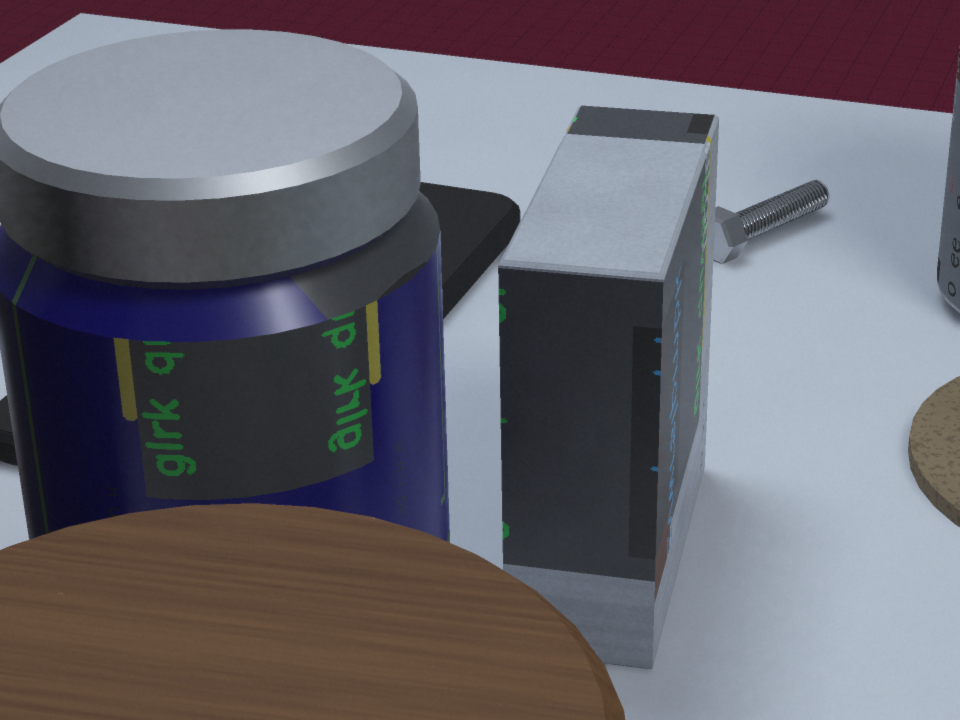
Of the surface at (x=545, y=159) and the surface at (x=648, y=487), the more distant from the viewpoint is the surface at (x=545, y=159).
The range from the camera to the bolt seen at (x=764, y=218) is 53.3 cm.
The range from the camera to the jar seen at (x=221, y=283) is 25.0 cm.
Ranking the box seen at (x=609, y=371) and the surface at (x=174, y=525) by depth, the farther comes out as the box seen at (x=609, y=371).
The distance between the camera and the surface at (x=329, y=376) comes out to 25.8 cm.
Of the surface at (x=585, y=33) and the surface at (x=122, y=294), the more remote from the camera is the surface at (x=585, y=33).
